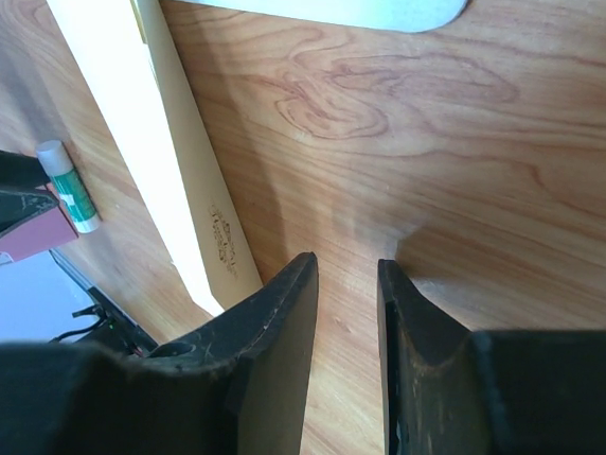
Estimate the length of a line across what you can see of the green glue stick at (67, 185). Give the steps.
True span ≈ 8.3 cm
Opposite edges: (45, 142), (91, 231)
Apparent span = √((91 − 45)² + (231 − 142)²) = 100 px
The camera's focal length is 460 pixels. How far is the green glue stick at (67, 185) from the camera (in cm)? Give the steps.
Depth = focal length × true span ÷ apparent span = 460 × 8.3 ÷ 100 = 38.2 cm
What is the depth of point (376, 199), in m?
0.140
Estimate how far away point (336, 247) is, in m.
0.168
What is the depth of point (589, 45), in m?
0.080
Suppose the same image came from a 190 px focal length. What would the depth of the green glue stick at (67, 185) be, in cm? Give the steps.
Depth = focal length × true span ÷ apparent span = 190 × 8.3 ÷ 100 = 15.8 cm
